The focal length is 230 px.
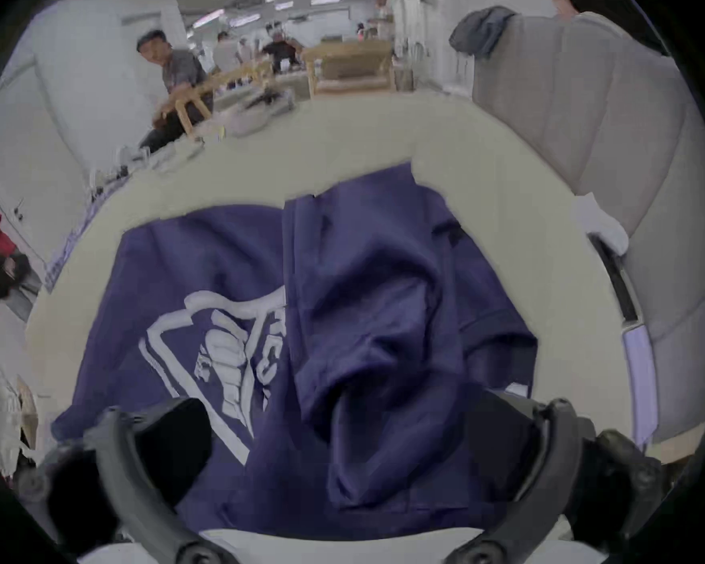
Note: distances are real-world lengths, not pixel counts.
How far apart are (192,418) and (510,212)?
0.372 m

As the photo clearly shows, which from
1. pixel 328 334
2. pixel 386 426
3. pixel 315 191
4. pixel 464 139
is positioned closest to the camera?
pixel 386 426

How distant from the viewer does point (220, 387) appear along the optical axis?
171 millimetres

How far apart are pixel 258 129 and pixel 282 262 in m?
0.557

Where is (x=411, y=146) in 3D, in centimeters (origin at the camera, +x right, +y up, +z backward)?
(11.1, 25.0, -36.8)

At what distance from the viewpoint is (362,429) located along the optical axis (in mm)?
134

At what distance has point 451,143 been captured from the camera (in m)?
0.377

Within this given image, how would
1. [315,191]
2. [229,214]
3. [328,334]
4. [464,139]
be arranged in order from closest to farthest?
1. [328,334]
2. [229,214]
3. [315,191]
4. [464,139]

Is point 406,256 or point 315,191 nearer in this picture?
point 406,256

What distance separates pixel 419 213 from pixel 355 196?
6.8 centimetres

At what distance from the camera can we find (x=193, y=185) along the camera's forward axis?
39.0cm

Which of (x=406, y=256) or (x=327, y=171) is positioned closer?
(x=406, y=256)

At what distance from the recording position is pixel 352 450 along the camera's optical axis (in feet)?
0.408

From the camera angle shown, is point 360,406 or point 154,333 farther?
point 154,333

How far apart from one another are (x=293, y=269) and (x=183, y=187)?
1.450 ft

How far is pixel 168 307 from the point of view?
0.206 metres

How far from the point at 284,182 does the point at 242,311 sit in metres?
0.229

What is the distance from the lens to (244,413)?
15.4 cm

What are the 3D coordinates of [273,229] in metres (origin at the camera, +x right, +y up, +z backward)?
(-0.088, 0.059, -0.240)

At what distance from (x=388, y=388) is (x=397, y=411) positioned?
0.019 metres

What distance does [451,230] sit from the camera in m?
0.229

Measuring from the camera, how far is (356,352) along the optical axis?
152 millimetres

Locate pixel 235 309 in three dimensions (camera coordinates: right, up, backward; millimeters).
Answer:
(-113, -27, -201)
